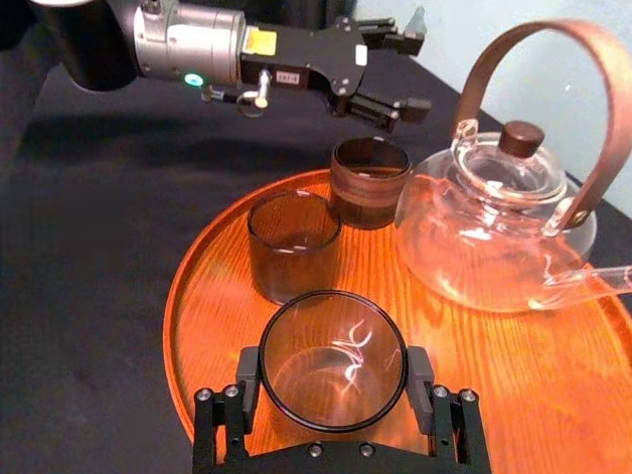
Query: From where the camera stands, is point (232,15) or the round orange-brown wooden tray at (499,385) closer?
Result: Depth-wise, of point (232,15) and the round orange-brown wooden tray at (499,385), the nearer is the round orange-brown wooden tray at (499,385).
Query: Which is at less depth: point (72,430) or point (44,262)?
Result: Of point (72,430) and point (44,262), the shallower in depth is point (72,430).
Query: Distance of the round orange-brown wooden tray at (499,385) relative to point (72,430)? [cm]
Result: The round orange-brown wooden tray at (499,385) lies at a distance from point (72,430) of about 26.2 centimetres.
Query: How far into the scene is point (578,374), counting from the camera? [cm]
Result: Relative to the camera, point (578,374) sits at a depth of 26.1 centimetres.
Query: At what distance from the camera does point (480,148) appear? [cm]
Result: Point (480,148) appears at a camera distance of 28.8 centimetres.
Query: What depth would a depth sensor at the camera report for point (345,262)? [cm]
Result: Point (345,262) sits 33.3 centimetres from the camera.
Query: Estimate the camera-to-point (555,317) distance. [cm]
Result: In camera coordinates, point (555,317) has a depth of 29.5 centimetres.
